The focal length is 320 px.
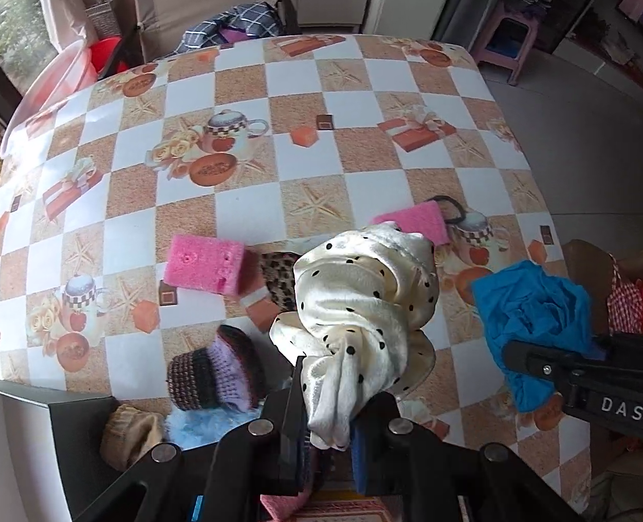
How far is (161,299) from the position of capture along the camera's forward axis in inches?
10.36

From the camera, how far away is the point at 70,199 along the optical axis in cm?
28.5

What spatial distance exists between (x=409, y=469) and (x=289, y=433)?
31mm

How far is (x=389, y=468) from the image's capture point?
62 millimetres

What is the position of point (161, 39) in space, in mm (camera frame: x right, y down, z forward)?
(-453, -642, 649)

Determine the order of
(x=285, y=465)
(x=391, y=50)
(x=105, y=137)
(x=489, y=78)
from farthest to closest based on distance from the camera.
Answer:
(x=489, y=78) > (x=391, y=50) > (x=105, y=137) > (x=285, y=465)

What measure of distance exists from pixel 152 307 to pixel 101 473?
18.0cm

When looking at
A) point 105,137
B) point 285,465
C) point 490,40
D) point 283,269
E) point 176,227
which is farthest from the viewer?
point 490,40

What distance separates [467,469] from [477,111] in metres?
0.44

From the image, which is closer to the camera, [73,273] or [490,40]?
[73,273]

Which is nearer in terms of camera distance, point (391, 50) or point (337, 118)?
point (337, 118)

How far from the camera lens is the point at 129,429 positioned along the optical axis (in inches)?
7.52

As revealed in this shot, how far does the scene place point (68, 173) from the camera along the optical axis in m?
0.29

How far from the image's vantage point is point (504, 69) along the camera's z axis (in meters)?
1.23

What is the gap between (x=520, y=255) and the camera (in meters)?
0.30

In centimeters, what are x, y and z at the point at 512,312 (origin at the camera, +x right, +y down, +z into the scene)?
(11.0, 2.8, 15.7)

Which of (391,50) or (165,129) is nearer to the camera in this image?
(165,129)

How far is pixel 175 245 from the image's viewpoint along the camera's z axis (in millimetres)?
258

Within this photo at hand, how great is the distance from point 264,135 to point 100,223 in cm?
20.4

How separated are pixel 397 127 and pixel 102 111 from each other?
1.275 feet

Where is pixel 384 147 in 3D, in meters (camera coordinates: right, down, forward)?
(0.069, -0.127, 0.328)

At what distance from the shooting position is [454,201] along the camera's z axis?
31.3 cm

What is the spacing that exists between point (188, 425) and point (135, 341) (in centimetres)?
9.9
